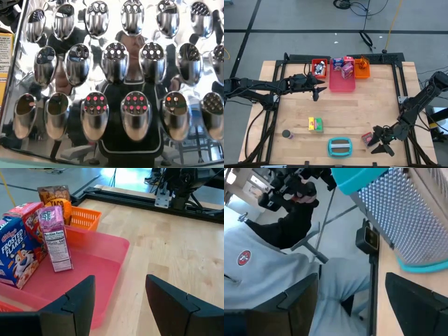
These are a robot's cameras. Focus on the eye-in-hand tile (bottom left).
Prompt: What's the remaining forward stroke to the red carton seen at [30, 219]?
A: 33 cm
B: 20 cm
Response: B

Prompt: Are you pointing at the purple packet seen at [55, 238] closely enough that the miss is under 4 cm?
A: Yes
B: No
Response: B

Prompt: How far is it, along the gripper's heading, from the fingertips to the purple packet seen at [55, 238]?
A: 16 cm
B: 8 cm
C: 4 cm
D: 33 cm
Response: A

Prompt: How far to the left or right of where the gripper is pointing is the red carton seen at [30, 219]?
A: left by 16 cm
B: right by 16 cm
Response: A

